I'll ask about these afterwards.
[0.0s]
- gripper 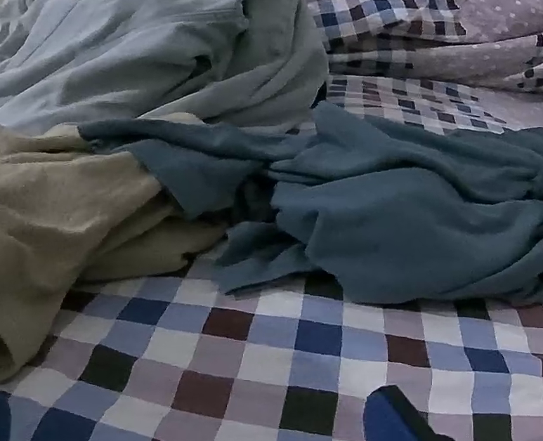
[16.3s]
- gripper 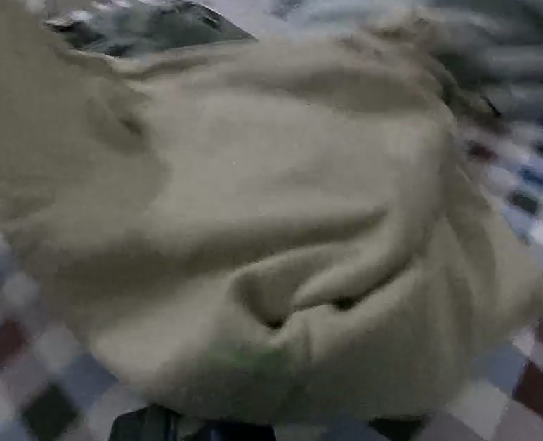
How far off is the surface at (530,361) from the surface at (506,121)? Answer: 267 mm.
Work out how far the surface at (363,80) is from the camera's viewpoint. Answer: 245 mm.
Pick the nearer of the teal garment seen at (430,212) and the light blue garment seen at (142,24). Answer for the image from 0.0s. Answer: The teal garment.
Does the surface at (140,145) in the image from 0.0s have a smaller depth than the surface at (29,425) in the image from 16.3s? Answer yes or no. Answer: No.
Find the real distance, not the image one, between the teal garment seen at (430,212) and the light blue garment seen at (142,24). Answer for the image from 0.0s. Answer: 297 mm.
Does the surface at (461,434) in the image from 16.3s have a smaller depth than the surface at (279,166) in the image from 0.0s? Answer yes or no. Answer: Yes.
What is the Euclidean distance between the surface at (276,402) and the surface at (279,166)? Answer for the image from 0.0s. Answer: 160 mm.
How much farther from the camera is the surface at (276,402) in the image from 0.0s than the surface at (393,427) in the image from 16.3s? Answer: 49 mm.
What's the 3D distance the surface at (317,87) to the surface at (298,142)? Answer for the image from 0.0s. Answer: 196 mm.
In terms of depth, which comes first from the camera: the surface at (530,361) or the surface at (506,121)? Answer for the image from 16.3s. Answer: The surface at (530,361).
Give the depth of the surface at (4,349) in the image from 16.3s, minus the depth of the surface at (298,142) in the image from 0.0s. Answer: -141 mm.
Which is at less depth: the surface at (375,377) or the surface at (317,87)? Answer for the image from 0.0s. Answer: The surface at (375,377).
